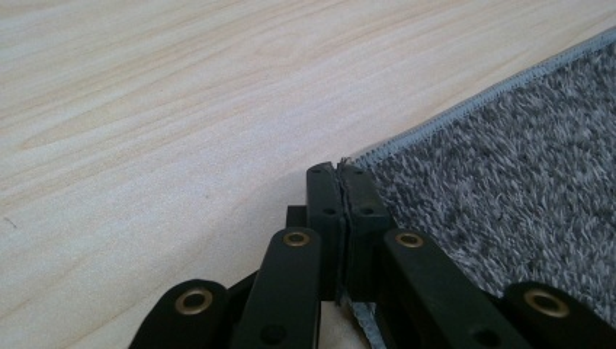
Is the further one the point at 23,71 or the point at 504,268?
the point at 23,71

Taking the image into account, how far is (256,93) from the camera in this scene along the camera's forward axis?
12.9 cm

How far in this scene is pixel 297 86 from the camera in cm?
13.2

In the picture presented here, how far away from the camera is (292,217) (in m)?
0.086

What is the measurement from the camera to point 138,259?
4.06 inches

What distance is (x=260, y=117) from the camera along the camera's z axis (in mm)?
125

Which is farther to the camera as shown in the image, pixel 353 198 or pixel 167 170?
pixel 167 170

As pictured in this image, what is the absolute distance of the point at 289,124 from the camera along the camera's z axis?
12.5 centimetres

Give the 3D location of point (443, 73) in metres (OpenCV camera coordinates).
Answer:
(0.061, -0.046, 0.142)

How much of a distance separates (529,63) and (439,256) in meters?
0.134

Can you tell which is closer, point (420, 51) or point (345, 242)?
point (345, 242)

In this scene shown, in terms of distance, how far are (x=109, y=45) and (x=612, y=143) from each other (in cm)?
20.5

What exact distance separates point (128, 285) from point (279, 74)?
0.096m

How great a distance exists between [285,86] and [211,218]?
0.061 m

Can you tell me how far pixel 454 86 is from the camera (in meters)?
0.140

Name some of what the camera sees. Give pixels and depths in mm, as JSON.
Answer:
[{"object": "cloth", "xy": [510, 181], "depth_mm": 107}, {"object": "tabletop", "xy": [180, 109], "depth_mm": 123}]

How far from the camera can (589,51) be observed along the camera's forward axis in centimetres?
15.4

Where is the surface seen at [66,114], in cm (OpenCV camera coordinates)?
(-9.1, -2.3, 11.8)
